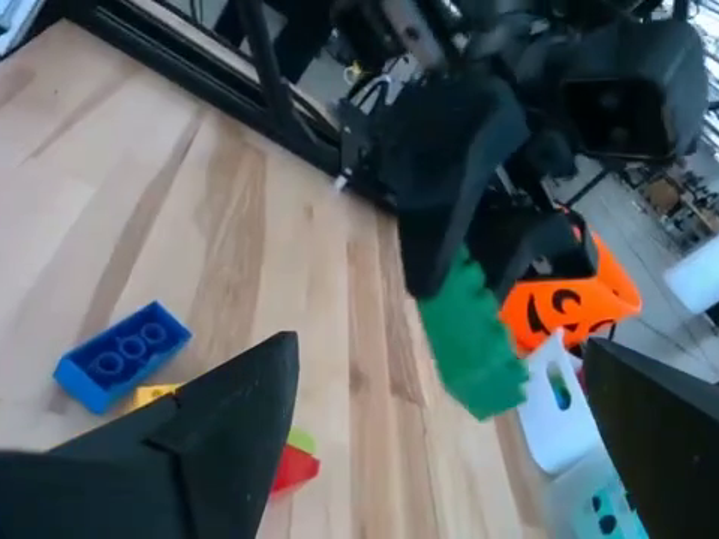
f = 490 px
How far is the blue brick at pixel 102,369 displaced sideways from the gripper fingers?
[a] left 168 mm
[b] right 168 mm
[a]
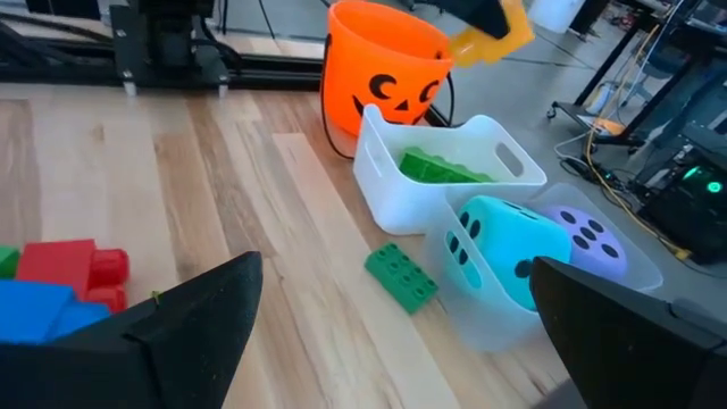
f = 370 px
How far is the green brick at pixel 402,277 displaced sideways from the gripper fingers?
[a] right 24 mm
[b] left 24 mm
[a]
